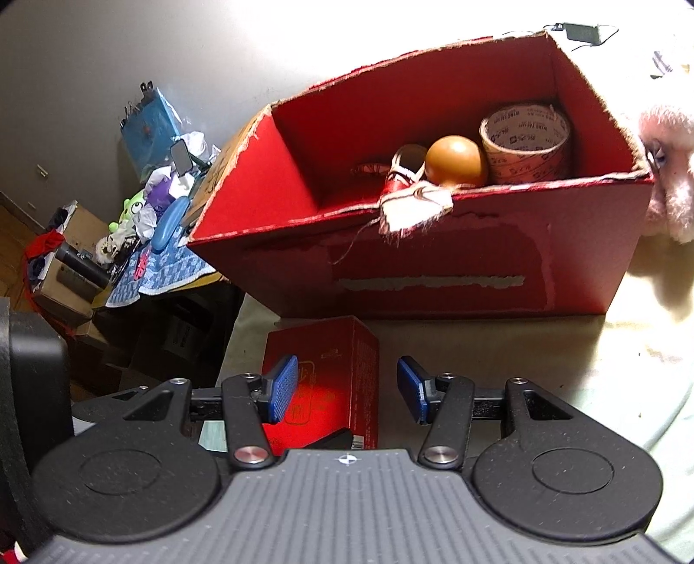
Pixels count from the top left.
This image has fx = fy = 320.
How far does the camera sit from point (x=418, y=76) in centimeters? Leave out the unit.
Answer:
24.5
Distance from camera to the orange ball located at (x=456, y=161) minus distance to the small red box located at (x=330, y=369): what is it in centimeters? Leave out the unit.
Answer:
3.4
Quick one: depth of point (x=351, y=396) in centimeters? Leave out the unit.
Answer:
19.7
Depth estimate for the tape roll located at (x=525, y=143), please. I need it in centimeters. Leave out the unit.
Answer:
26.8
